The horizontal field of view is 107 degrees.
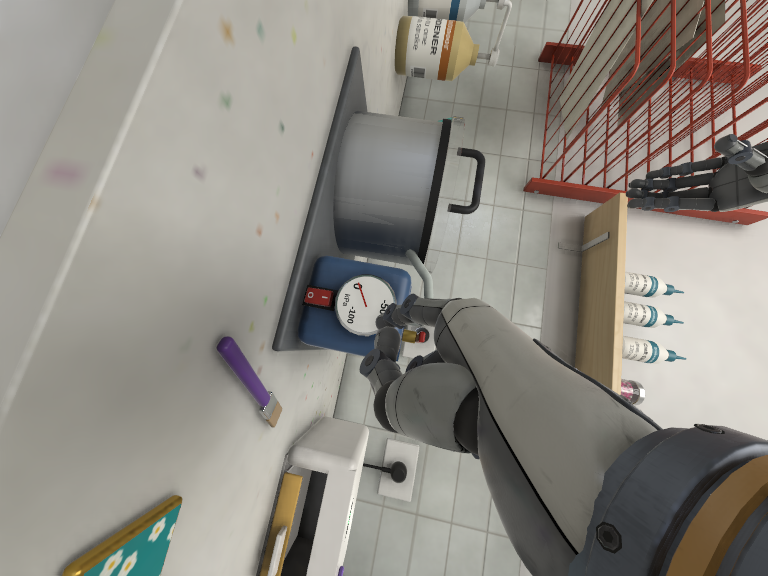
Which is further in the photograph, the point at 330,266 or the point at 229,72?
the point at 330,266

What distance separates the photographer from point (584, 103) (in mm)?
585

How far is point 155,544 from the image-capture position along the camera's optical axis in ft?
0.507

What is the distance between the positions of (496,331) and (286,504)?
1.281ft

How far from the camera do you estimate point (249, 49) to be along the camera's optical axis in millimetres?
168

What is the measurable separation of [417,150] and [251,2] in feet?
0.656

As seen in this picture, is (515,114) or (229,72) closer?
(229,72)

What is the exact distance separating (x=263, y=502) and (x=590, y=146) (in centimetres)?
104.7

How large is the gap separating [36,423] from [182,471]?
0.105 m

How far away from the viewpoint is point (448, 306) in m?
0.136

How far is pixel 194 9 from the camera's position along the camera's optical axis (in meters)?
0.129

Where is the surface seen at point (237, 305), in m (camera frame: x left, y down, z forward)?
(0.105, 0.012, 0.204)

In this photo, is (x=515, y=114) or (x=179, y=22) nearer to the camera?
(x=179, y=22)

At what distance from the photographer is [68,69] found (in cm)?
14.3

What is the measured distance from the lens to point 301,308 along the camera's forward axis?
0.304 meters

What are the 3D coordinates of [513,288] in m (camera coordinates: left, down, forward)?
(-0.321, 0.001, 0.708)

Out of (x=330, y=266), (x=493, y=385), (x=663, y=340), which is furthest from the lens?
(x=663, y=340)

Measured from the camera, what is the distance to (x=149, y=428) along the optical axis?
0.147 meters

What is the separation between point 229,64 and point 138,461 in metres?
0.213

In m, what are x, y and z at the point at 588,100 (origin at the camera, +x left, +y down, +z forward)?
(-0.409, -0.375, 0.571)

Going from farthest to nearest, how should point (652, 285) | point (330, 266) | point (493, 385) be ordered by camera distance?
point (652, 285)
point (330, 266)
point (493, 385)

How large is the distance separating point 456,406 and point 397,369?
6.0cm

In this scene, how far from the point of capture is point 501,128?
800 mm
